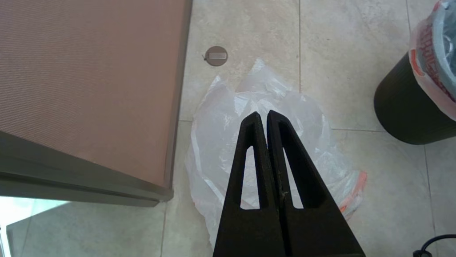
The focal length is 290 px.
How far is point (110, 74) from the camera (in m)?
0.337
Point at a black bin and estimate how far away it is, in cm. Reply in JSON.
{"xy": [405, 108], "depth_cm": 64.3}
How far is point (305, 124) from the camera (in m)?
0.648
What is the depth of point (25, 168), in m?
0.212
